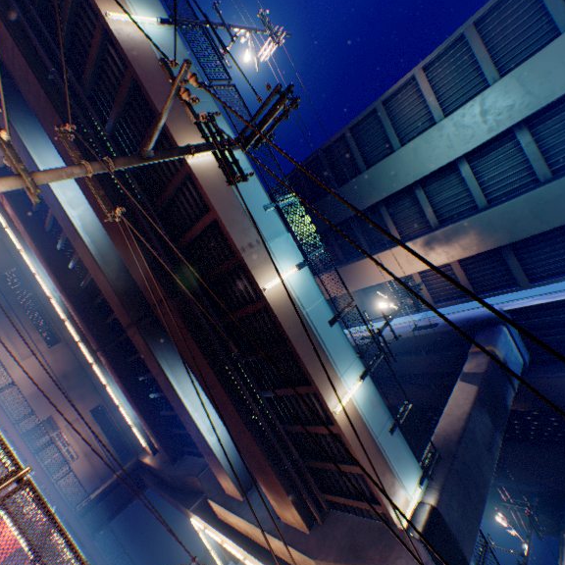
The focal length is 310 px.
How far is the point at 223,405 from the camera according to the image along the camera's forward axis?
1321cm

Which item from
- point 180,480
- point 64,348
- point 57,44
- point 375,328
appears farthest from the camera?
point 64,348

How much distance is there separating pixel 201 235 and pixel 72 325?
78.1 ft

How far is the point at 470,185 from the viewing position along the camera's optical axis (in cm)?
1869

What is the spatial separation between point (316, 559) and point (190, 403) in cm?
892

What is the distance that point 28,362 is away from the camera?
124 ft

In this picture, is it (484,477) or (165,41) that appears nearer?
(165,41)

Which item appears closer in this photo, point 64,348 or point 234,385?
point 234,385

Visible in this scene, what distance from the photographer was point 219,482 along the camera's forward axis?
19.6 meters

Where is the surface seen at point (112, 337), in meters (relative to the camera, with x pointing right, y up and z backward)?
(-14.01, -4.56, -25.16)

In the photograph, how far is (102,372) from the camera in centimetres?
2863

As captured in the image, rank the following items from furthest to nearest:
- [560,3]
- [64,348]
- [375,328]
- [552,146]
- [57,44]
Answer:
[64,348] > [375,328] > [552,146] > [560,3] > [57,44]

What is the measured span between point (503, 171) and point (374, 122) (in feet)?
26.8

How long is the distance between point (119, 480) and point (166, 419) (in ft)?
39.2

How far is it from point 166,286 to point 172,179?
13.3 feet

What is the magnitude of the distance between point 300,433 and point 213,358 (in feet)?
16.0

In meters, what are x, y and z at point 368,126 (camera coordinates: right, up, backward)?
(5.68, 10.43, -21.43)

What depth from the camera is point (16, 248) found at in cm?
4020

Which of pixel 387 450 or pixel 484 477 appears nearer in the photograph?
pixel 387 450

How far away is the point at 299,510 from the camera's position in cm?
1292

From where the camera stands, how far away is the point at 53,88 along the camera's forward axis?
11.7 m

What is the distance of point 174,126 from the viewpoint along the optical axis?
10370mm

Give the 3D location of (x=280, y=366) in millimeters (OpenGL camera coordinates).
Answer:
(-121, -3281, -12183)
